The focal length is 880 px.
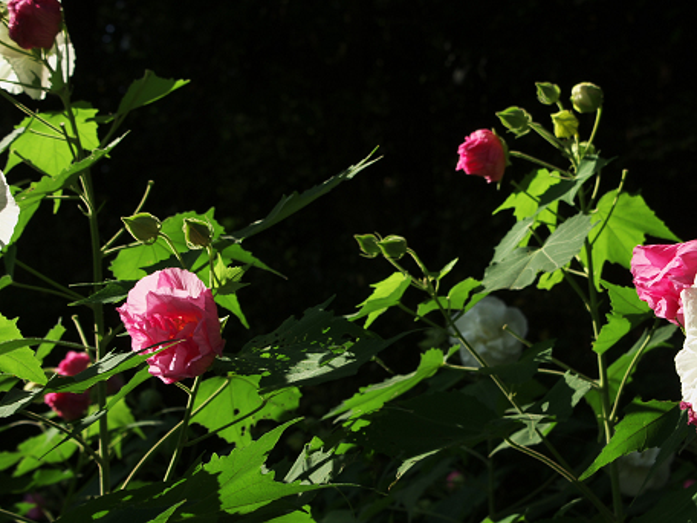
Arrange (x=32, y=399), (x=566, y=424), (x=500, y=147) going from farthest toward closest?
(x=566, y=424) → (x=500, y=147) → (x=32, y=399)

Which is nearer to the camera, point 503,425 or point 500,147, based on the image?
point 503,425

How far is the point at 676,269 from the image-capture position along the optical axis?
0.71 m

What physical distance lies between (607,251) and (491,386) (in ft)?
0.92

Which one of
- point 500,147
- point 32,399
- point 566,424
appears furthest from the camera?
point 566,424

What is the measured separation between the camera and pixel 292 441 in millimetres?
2338

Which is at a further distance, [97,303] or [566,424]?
[566,424]

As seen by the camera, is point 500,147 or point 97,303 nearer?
point 97,303

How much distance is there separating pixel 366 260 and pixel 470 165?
96.7 inches

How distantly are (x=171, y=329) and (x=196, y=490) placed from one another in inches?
5.8

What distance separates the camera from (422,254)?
3.61 metres

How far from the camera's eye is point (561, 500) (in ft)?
4.74

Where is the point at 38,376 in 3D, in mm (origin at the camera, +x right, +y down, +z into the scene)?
(-335, 126, 983)

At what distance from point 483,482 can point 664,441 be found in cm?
96

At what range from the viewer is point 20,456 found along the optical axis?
139 centimetres

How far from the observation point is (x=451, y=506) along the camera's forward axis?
5.24ft

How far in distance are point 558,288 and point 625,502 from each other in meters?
1.57

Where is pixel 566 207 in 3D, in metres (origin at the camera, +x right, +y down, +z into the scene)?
(0.34, -0.08, 1.36)

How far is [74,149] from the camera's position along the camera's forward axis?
1.00 metres

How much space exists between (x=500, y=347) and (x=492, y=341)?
18 mm

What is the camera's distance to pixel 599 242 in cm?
115

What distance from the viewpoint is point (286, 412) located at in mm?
1078

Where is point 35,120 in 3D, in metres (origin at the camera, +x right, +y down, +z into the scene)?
(-0.37, -0.17, 1.08)
